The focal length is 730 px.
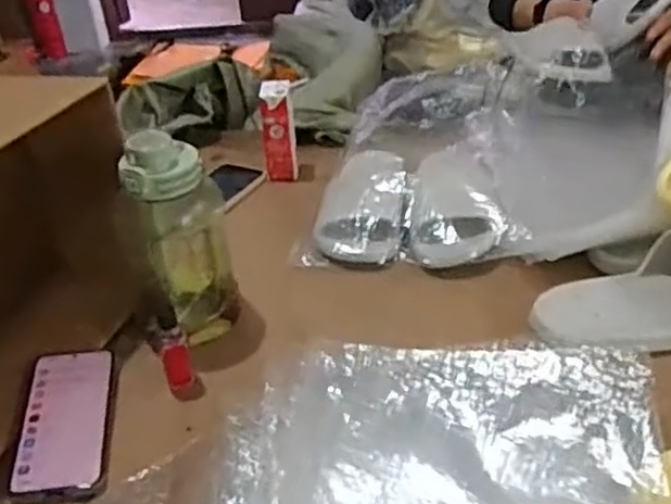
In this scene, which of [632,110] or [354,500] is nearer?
[354,500]

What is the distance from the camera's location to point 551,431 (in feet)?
1.950

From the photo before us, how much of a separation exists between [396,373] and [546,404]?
132 mm

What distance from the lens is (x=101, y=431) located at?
670 mm

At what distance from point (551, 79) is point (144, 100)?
0.646 metres

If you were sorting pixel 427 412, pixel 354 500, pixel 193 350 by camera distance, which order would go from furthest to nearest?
pixel 193 350, pixel 427 412, pixel 354 500

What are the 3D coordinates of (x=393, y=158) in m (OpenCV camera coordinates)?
(0.080, -0.129, 1.000)

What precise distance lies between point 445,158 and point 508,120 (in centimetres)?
10.7

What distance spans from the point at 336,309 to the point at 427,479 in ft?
0.806

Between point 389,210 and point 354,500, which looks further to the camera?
point 389,210

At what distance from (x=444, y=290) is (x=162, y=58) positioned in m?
1.927

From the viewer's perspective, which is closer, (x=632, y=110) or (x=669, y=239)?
(x=669, y=239)

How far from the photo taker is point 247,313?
773 millimetres

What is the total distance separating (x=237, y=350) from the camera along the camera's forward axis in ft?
2.514

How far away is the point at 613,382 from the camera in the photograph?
0.604 m

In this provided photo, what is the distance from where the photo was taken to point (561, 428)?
0.594m

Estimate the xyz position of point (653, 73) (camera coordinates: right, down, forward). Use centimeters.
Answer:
(47.5, -26.7, 109.2)

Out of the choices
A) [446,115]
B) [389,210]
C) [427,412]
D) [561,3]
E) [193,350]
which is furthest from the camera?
[561,3]

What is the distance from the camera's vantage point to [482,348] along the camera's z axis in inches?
26.47

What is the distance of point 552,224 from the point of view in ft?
2.796

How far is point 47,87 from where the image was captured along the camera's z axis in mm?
683

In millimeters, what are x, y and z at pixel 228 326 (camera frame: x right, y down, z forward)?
(-113, 78, 767)

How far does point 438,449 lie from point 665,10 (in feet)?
2.698
